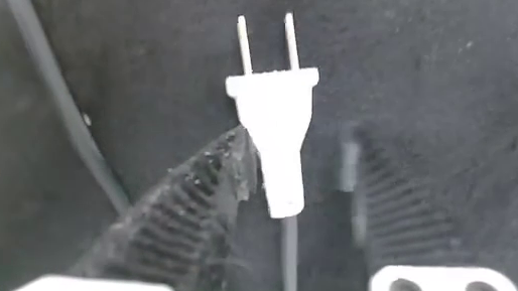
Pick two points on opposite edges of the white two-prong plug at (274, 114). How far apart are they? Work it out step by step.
Real span ≈ 2.0 cm
Edges: (236, 110), (311, 119)
Span in pixels = √((311 - 236)² + (119 - 110)²) = 76 px
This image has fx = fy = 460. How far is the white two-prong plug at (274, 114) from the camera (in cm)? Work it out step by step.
Depth = focal length × real span / span in pixels = 460 × 2.0 / 76 = 12.1 cm
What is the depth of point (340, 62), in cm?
12.9
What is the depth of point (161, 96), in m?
0.127
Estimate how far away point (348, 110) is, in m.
0.131
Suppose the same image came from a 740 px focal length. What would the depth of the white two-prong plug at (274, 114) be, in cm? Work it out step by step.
Depth = focal length × real span / span in pixels = 740 × 2.0 / 76 = 19.5 cm
